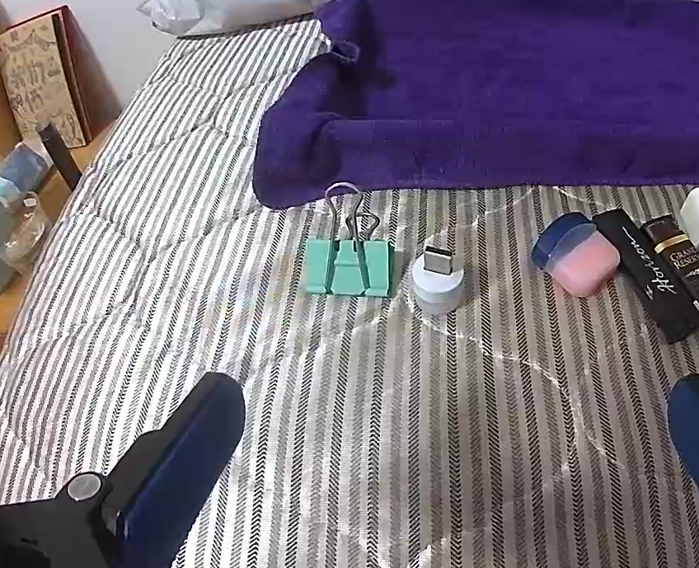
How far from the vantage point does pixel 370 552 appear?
17.7 centimetres

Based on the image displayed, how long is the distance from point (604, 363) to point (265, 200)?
19.6cm

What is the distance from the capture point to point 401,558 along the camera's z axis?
0.173 meters

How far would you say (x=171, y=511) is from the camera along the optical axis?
8.3 centimetres

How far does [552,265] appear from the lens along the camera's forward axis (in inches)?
8.69

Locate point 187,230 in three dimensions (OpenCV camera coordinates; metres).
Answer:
(-0.098, -0.030, 0.292)

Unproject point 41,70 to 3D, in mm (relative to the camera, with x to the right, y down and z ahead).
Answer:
(-482, -292, 611)

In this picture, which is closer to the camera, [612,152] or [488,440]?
[488,440]

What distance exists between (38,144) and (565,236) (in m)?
0.764

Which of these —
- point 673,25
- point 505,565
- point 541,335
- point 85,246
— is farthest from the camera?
point 673,25

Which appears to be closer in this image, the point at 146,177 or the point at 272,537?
the point at 272,537

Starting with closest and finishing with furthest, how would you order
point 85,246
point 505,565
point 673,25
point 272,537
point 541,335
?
point 505,565 → point 272,537 → point 541,335 → point 85,246 → point 673,25

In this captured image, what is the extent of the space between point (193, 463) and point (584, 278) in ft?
0.614

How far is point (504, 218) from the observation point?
25.9cm

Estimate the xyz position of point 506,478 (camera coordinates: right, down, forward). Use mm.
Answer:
(58, 78, 183)

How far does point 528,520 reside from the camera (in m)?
0.171

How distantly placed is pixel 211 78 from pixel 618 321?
35.7 centimetres

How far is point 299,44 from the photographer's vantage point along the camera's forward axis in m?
0.402

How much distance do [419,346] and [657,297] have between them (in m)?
0.113

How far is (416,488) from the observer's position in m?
0.188

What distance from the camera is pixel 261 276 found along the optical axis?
10.32 inches

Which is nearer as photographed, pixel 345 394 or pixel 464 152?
pixel 345 394

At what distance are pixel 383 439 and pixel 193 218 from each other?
0.579 feet
